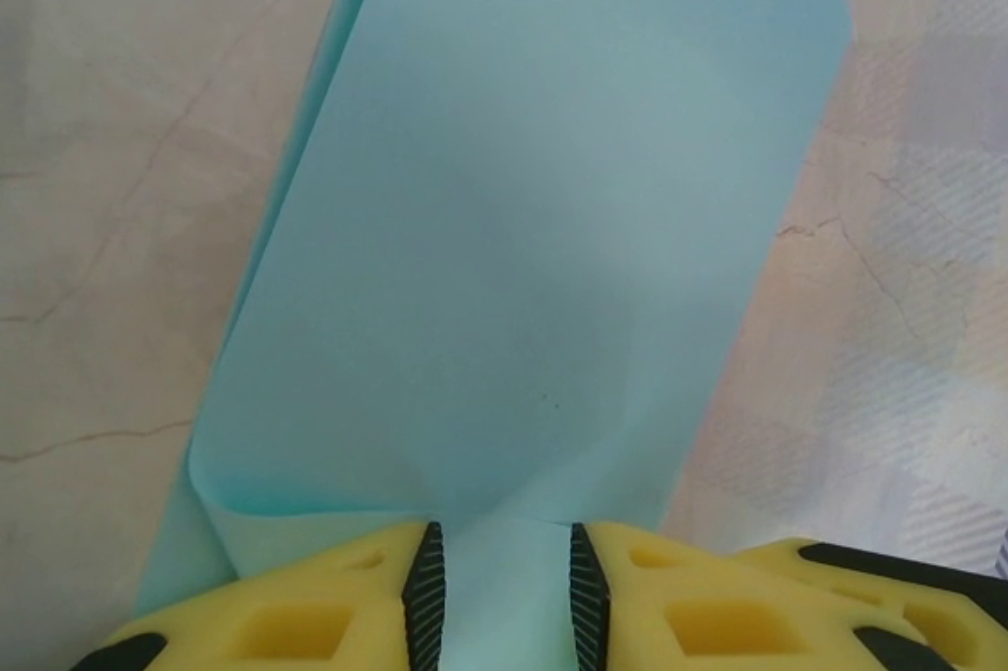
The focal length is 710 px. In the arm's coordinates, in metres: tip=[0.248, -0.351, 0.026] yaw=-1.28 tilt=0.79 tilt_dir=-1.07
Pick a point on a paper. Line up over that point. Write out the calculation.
Paper: pixel (546, 253)
Spot straight below the gripper: (465, 531)
Offset right in the image ≈ 0.015 m
Offset up in the image ≈ 0.037 m
Image right, in the arm's axes = (cos(yaw), sin(yaw)) = (cos(-1.28), sin(-1.28)) = (0.287, -0.958)
Image up, in the arm's axes = (-sin(yaw), cos(yaw)) = (0.958, 0.287)
Move = offset right × image right + offset up × image up = 0.015 × (0.287, -0.958) + 0.037 × (0.958, 0.287) = (0.040, -0.004) m
Target = tip + move = (0.248, -0.351) + (0.040, -0.004) = (0.288, -0.355) m
Length of the move = √(0.040² + (-0.004)²) = 0.040 m
Lined up before the move (within 0.02 m)? 0.040 ≥ 0.02, so no
